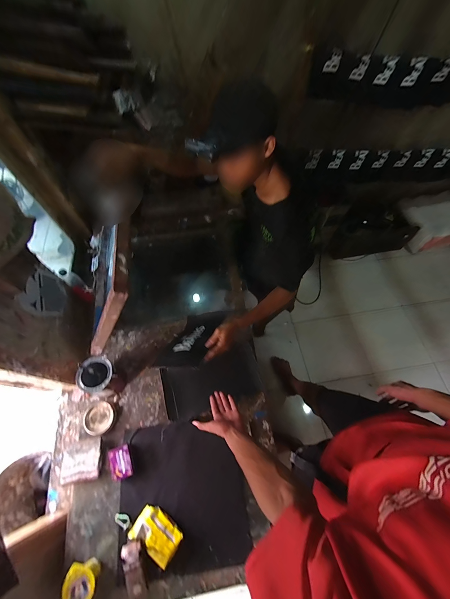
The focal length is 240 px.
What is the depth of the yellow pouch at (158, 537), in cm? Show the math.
Edge pixels: (136, 519), (175, 554)
Real span ≈ 14.7 cm
Apparent span = sqrt((175 - 136)^2 + (554 - 519)^2) = 52 px
Distance = focal length * real span / apparent span = 240 * 14.7 / 52 = 67.8 cm
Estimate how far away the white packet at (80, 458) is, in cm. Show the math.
Edge pixels: (88, 436), (88, 481)
Real span ≈ 14.0 cm
Apparent span = 481 - 436 = 45 px
Distance = focal length * real span / apparent span = 240 * 14.0 / 45 = 74.7 cm
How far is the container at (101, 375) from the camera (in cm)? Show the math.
Edge pixels: (75, 376), (125, 376)
Real span ≈ 17.1 cm
Apparent span = 125 - 75 = 50 px
Distance = focal length * real span / apparent span = 240 * 17.1 / 50 = 82.1 cm
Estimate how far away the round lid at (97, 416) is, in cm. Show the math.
Edge pixels: (99, 401), (99, 436)
Real span ≈ 11.9 cm
Apparent span = 436 - 401 = 35 px
Distance = focal length * real span / apparent span = 240 * 11.9 / 35 = 81.6 cm
